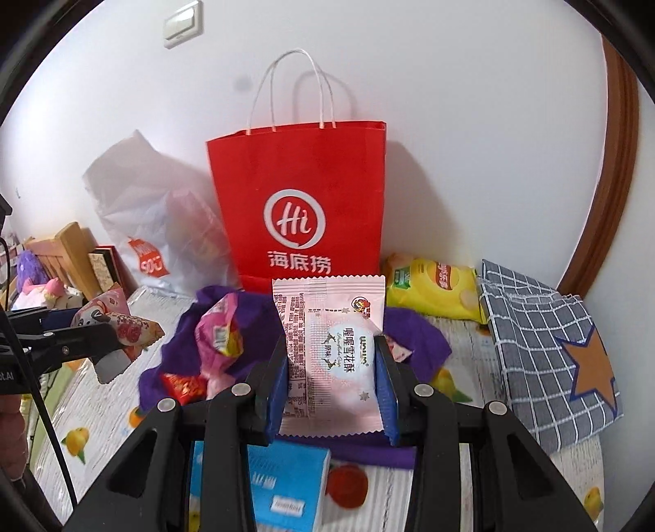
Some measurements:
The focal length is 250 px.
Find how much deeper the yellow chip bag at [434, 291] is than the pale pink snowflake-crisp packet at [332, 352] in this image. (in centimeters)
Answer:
26.8cm
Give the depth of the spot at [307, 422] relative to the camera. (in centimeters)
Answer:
9.8cm
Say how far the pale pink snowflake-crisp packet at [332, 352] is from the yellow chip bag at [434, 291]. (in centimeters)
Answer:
31.2cm
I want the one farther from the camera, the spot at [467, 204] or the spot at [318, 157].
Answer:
the spot at [467, 204]
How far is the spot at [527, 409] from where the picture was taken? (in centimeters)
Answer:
20.4cm
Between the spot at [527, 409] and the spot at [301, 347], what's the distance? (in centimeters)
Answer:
29.7cm
